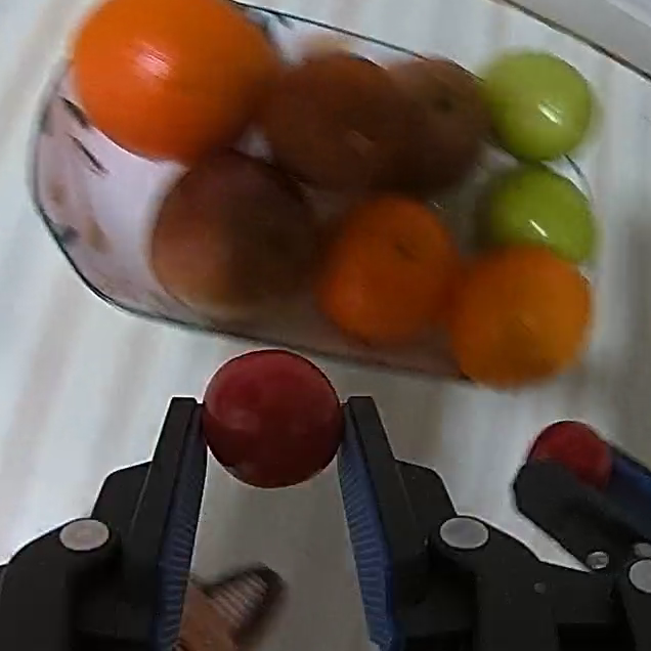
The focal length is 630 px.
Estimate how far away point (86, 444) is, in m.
0.245
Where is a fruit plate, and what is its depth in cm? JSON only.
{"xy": [99, 196], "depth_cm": 25.9}
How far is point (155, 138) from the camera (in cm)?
22.6
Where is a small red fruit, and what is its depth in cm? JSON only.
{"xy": [270, 413], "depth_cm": 10.6}
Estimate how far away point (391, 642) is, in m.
0.065
